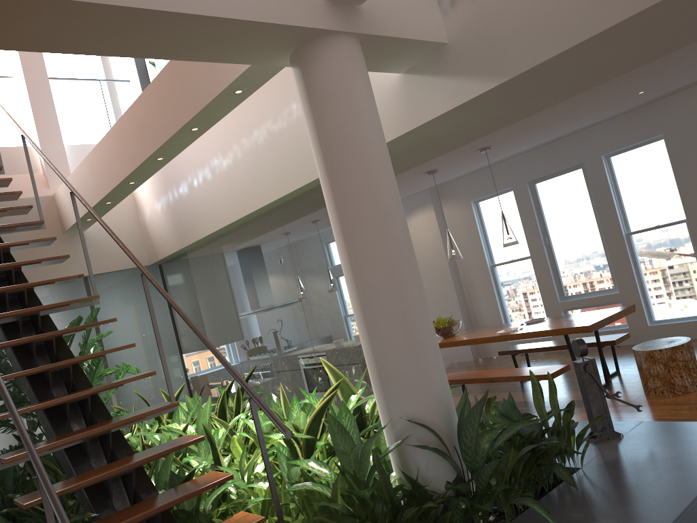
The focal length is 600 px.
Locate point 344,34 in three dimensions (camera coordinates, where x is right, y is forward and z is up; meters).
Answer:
(-0.02, 2.59, 0.97)

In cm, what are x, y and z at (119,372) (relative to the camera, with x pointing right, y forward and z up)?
(-179, 472, -86)

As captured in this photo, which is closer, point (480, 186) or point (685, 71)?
point (685, 71)

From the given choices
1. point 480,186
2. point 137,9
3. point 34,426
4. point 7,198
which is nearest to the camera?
point 137,9

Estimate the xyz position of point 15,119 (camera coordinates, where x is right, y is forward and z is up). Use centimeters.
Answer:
(-388, 703, 165)

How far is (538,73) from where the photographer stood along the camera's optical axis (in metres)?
2.82

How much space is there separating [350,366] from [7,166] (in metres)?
3.99

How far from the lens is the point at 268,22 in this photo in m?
2.31

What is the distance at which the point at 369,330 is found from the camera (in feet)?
8.36

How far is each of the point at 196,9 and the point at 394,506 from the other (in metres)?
2.00

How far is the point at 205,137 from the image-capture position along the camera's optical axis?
498 centimetres

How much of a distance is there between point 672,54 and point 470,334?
3.45 m

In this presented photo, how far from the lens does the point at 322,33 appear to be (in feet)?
8.30

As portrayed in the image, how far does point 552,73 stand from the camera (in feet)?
9.41

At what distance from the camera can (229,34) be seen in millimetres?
2328

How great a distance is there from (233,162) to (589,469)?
325 cm

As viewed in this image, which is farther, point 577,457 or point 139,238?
point 139,238

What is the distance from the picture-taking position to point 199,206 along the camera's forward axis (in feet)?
17.2

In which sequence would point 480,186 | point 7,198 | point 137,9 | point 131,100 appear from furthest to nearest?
1. point 480,186
2. point 131,100
3. point 7,198
4. point 137,9

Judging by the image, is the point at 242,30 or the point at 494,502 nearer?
the point at 242,30

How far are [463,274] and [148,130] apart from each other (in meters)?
6.16

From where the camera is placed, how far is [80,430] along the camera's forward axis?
2783 mm

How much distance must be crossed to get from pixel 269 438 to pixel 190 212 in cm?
237
